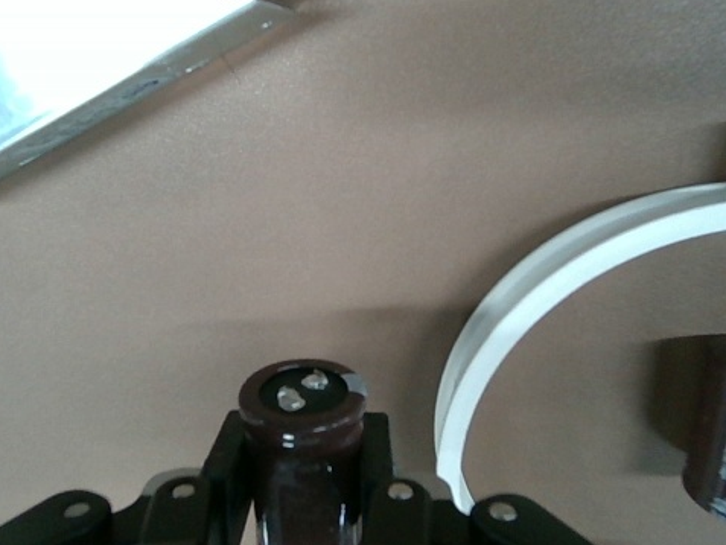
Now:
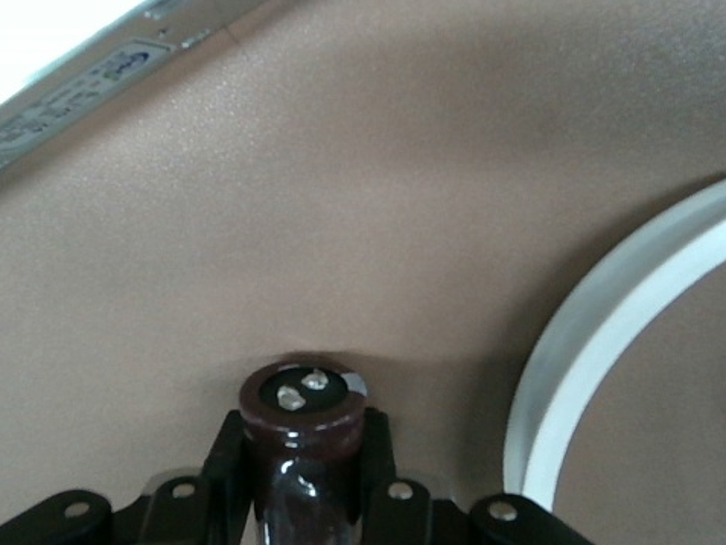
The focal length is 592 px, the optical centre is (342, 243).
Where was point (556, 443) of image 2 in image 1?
[467, 405]
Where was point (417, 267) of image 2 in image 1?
[372, 258]
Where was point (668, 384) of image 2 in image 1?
[569, 362]
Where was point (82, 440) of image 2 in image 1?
[96, 382]
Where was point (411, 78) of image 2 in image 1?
[373, 106]
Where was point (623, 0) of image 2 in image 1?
[547, 55]
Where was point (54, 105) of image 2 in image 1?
[81, 119]
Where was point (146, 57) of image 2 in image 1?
[156, 82]
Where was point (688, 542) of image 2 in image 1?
[579, 486]
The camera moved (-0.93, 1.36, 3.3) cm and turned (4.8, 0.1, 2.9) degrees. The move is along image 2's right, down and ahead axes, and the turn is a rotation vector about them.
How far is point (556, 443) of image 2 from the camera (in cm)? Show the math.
Same point in image 1: (467, 405)
Lens distortion: small
With the camera's turn undone = (467, 405) rotated by (-4.8, -0.1, -2.9) degrees = (479, 453)
Parallax in x = 479 - 556 = -77 px
Pixels from centre = 479 - 342 = 137 px
Depth = (focal length * move right - pixels from centre * move ahead) / parallax = (592 * (-0.93) - 137 * 3.3) / (-77) = (-550.56 - 452.1) / (-77) = -1002.66 / (-77) = 13.0 cm
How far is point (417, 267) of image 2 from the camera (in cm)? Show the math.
Same point in image 1: (372, 258)
Lens distortion: small
With the camera's turn undone = (372, 258) rotated by (-4.8, -0.1, -2.9) degrees = (373, 306)
Parallax in x = 373 - 417 = -44 px
Pixels from centre = 373 - 342 = 31 px
Depth = (focal length * move right - pixels from centre * move ahead) / parallax = (592 * (-0.93) - 31 * 3.3) / (-44) = (-550.56 - 102.3) / (-44) = -652.86 / (-44) = 14.8 cm
